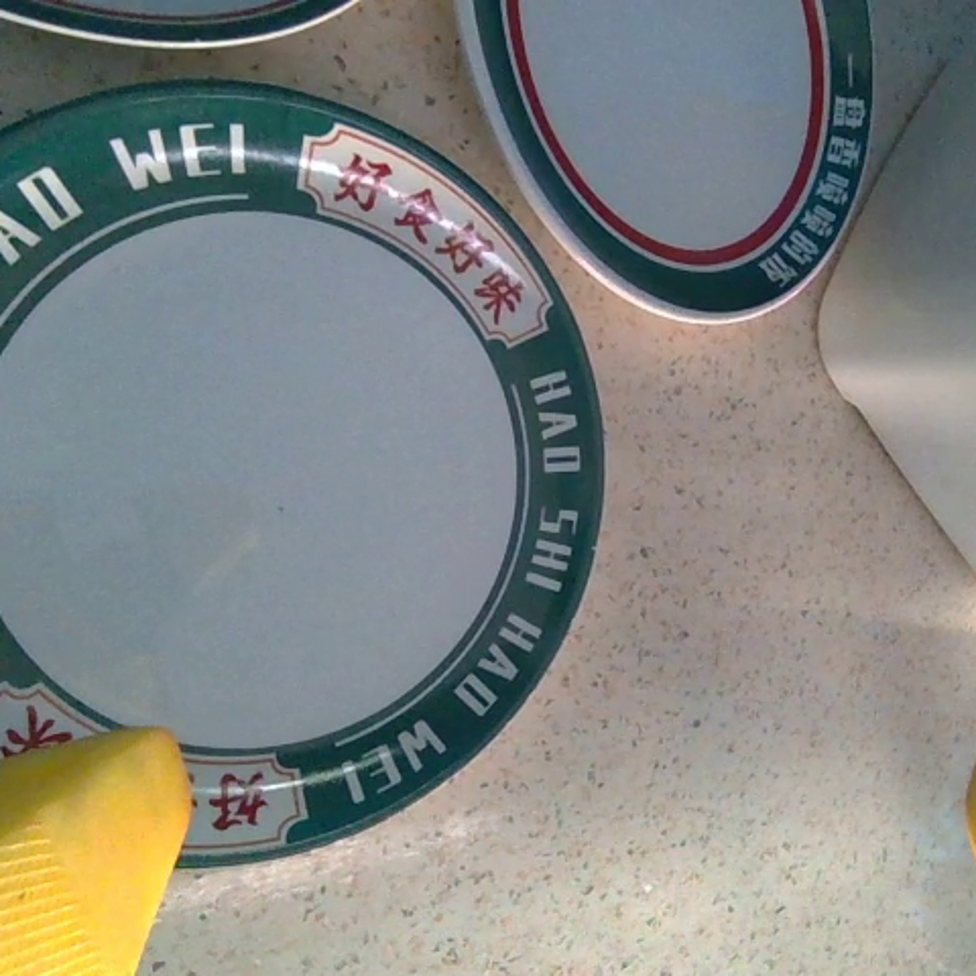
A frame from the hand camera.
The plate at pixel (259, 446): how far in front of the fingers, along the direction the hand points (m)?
Still 0.109 m.

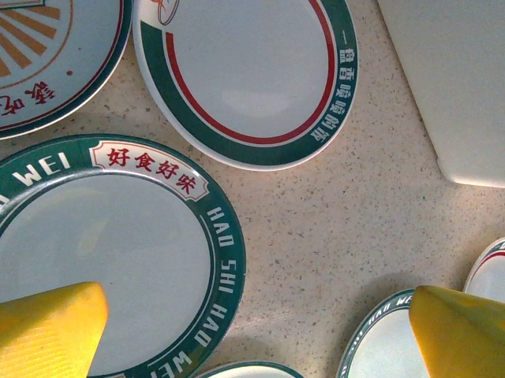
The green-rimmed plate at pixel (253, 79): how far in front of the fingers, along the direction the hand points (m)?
Still 0.184 m.

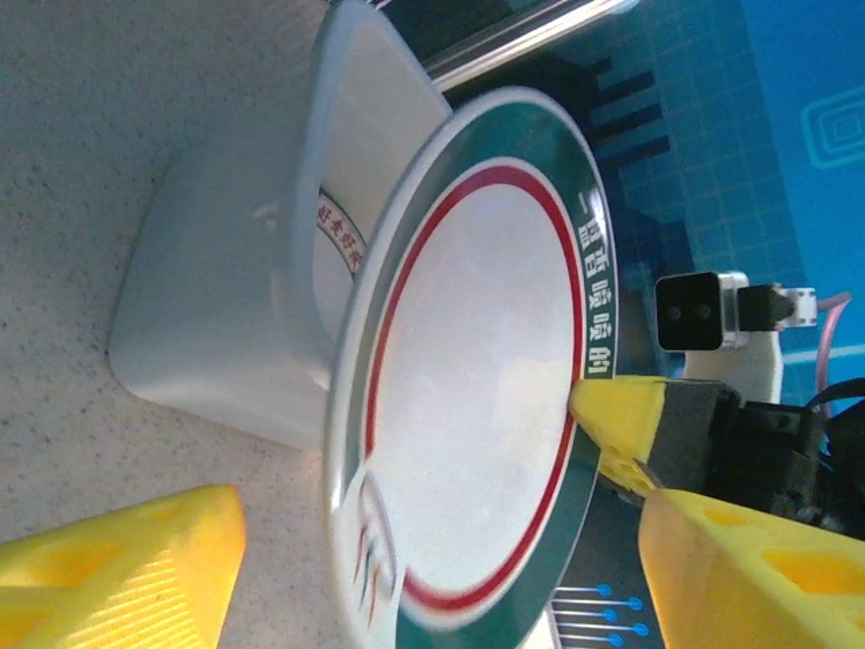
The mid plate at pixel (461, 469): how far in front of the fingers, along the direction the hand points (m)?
Still 0.069 m.

